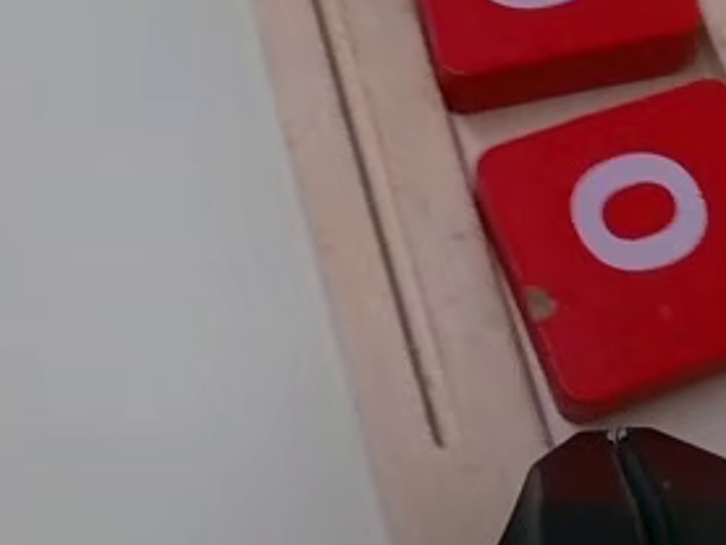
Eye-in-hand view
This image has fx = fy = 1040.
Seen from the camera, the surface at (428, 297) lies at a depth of 12.7 centimeters.
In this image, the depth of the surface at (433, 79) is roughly 13.5 centimeters.
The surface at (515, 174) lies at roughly 12.5 centimeters from the camera.
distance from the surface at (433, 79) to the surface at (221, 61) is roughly 2.9 centimeters
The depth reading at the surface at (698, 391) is 12.1 centimeters.
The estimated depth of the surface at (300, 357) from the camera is 13.0 centimeters.
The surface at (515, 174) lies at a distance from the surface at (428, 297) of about 1.8 centimeters.
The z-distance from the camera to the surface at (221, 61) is 14.5 centimeters.
